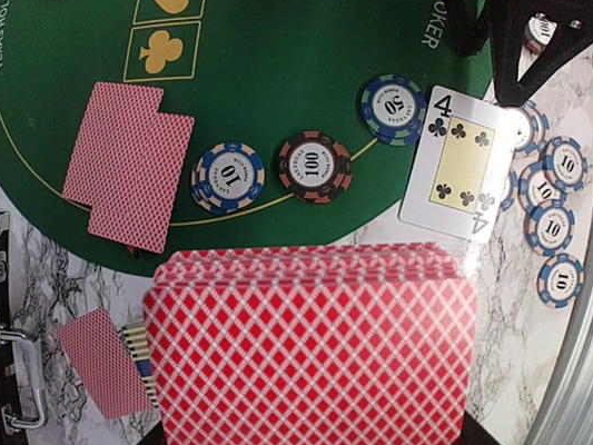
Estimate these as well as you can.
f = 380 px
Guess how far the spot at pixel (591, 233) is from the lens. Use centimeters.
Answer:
21.3
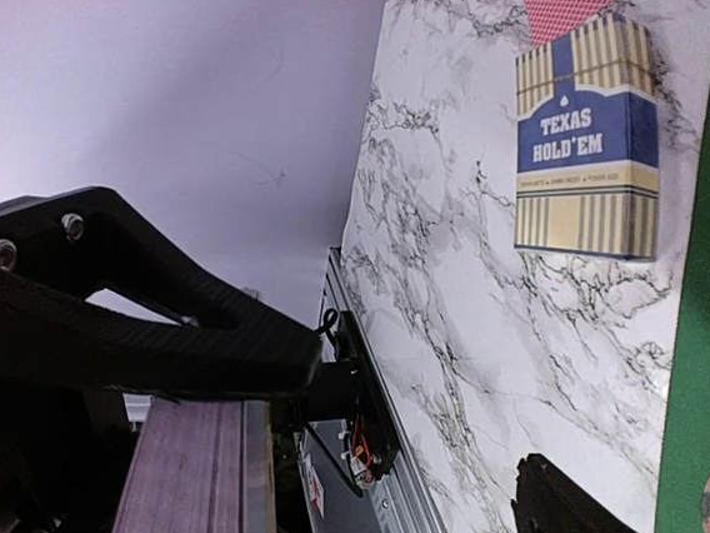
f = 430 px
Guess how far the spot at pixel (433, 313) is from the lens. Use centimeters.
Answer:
30.3
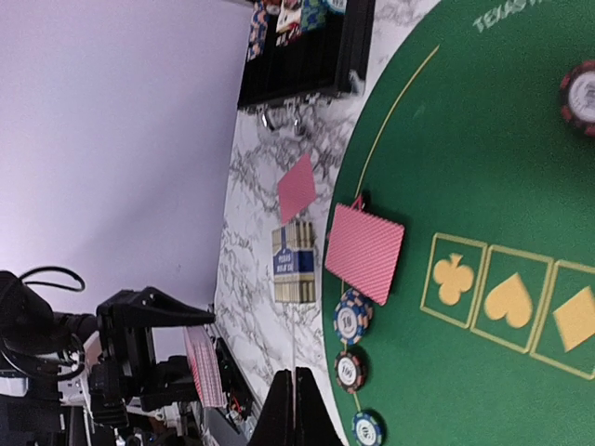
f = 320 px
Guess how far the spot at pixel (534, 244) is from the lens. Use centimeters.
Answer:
14.4
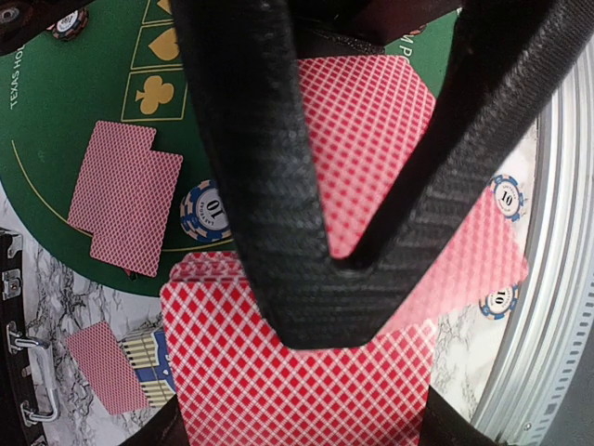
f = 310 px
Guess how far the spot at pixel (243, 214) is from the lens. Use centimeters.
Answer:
3.3
